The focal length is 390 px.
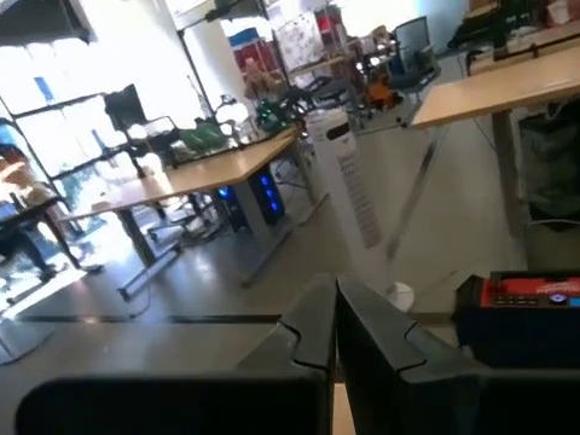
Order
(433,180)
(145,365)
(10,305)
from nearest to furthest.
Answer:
(145,365) → (433,180) → (10,305)

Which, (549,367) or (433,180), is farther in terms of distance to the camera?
(433,180)

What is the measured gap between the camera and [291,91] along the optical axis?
3.29 metres

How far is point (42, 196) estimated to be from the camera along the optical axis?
11.511 ft

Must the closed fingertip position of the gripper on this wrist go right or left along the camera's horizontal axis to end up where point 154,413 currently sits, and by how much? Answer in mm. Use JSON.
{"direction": "left", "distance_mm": 25}

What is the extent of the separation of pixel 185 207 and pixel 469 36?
2836mm

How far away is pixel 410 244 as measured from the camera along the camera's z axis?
7.253ft

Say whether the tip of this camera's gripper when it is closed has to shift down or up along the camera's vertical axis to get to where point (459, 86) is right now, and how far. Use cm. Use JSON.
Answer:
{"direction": "up", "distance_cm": 62.7}

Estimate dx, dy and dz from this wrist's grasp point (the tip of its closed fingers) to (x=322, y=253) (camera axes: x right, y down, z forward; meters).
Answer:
(0.193, 0.207, 2.387)

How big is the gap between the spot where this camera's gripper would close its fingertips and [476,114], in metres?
1.46

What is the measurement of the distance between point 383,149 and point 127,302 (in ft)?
9.12

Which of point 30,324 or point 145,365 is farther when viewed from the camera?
point 30,324

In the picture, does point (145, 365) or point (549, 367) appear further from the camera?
point (145, 365)

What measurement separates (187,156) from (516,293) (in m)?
2.60

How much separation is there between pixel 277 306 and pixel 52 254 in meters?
2.55

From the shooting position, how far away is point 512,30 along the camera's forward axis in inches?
85.59

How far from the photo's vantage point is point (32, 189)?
3482 mm

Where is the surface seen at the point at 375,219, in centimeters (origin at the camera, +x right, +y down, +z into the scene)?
(36.2, 0.7, 165.1)

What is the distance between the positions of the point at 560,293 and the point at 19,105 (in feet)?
15.24

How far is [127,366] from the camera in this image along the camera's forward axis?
209.6 cm

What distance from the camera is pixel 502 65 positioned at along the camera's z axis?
5.985ft

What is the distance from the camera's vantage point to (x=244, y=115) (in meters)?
3.24

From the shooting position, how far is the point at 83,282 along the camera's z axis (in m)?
3.57

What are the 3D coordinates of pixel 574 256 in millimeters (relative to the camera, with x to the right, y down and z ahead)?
(1214, 167, 1623)

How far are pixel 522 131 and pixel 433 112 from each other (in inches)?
24.58

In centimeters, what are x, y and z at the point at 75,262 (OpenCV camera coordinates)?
(-198.6, 42.0, 365.6)

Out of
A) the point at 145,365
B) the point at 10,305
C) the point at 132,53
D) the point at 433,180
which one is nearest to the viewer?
the point at 145,365
